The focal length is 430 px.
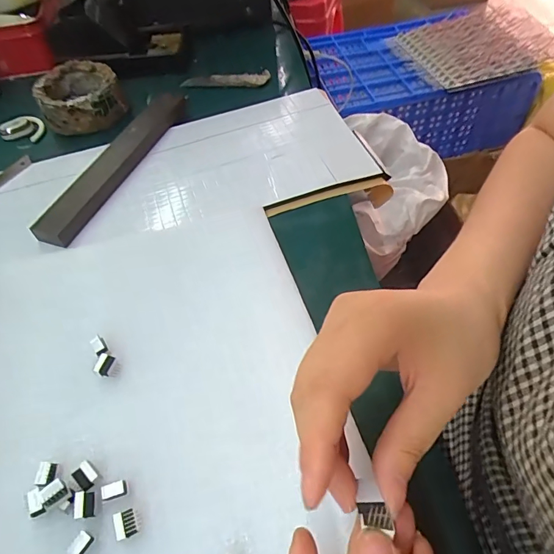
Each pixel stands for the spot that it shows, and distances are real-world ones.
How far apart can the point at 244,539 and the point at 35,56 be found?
1.856 feet

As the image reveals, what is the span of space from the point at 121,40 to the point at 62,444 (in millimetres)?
443

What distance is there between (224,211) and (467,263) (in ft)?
0.645

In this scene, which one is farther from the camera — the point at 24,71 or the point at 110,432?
the point at 24,71

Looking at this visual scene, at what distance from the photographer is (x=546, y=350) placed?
18.2 centimetres

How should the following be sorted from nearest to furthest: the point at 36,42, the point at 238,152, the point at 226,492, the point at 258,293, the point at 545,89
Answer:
1. the point at 226,492
2. the point at 258,293
3. the point at 238,152
4. the point at 36,42
5. the point at 545,89

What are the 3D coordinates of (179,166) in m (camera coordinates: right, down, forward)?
(-0.091, -0.103, 0.397)

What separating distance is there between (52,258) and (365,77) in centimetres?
99.4

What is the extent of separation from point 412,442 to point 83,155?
0.398 metres

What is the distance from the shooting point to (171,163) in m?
0.402

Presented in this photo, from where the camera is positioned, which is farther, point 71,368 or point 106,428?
point 71,368

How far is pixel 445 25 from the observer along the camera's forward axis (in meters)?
1.143

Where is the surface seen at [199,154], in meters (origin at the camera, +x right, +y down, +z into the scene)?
(-0.074, -0.118, 0.410)

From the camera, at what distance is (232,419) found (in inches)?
9.93

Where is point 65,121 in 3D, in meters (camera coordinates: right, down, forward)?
(-0.214, -0.158, 0.432)

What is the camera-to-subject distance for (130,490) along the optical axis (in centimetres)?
22.8

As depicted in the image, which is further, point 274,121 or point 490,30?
point 490,30

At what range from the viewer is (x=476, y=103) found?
1059 millimetres

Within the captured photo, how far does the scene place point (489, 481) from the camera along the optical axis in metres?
0.272

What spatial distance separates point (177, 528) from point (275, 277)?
0.168 metres

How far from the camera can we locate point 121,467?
23.4cm

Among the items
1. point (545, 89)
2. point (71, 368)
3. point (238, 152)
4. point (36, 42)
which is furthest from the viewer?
point (545, 89)

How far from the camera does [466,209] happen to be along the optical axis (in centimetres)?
112.4
